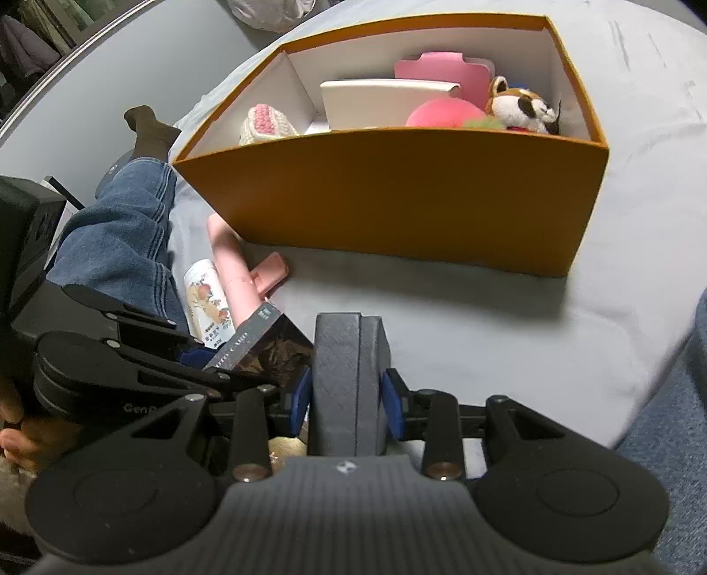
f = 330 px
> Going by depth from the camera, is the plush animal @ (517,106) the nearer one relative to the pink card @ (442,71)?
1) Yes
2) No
1
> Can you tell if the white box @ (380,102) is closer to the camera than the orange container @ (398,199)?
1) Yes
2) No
2
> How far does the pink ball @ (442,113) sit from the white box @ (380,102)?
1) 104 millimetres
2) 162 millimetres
1
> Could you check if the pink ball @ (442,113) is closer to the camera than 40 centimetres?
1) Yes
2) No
1
